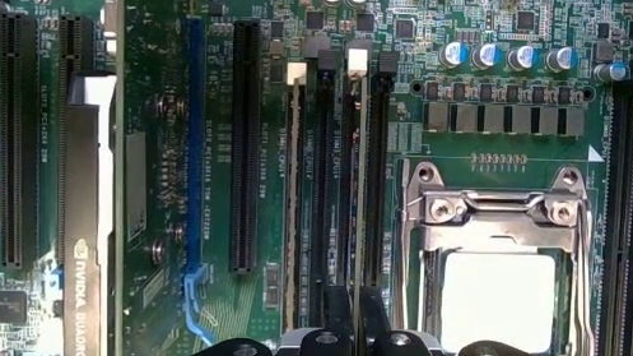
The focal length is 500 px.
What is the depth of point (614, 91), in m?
0.190
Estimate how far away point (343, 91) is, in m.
0.183
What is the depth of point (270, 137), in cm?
18.7
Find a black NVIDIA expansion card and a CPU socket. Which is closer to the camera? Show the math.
Black NVIDIA expansion card: at (87, 221), depth ≈ 11.7 cm
CPU socket: at (496, 272), depth ≈ 18.6 cm
Depths: 11.7 < 18.6
Closer: black NVIDIA expansion card
